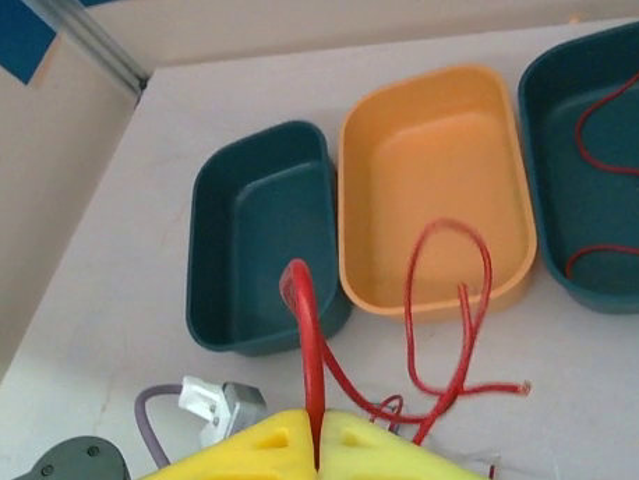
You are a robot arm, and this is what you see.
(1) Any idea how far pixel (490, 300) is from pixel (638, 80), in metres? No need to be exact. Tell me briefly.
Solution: A string stretched from pixel (490, 300) to pixel (638, 80) would measure 0.26 m.
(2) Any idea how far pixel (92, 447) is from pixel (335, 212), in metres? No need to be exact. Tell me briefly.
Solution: A string stretched from pixel (92, 447) to pixel (335, 212) would measure 0.29 m.
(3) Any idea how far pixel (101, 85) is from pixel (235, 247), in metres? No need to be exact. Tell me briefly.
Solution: A string stretched from pixel (101, 85) to pixel (235, 247) would measure 0.45 m.
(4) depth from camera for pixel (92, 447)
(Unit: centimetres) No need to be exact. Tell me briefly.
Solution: Pixel (92, 447) appears at a camera distance of 33 cm.
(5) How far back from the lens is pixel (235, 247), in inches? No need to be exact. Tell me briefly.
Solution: Pixel (235, 247) appears at a camera distance of 25 in.
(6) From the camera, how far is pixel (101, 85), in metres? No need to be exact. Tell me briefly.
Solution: Looking through the camera, pixel (101, 85) is about 0.88 m away.
